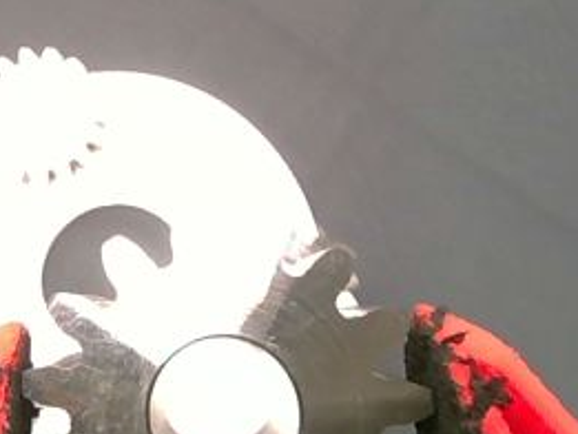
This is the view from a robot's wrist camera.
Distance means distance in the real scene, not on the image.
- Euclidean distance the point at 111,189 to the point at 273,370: 20.6 centimeters
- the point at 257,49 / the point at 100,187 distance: 7.6 centimeters
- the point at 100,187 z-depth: 28.4 centimeters
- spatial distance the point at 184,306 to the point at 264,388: 1.1 centimeters
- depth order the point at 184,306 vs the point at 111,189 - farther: The point at 111,189
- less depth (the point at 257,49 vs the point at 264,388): The point at 264,388
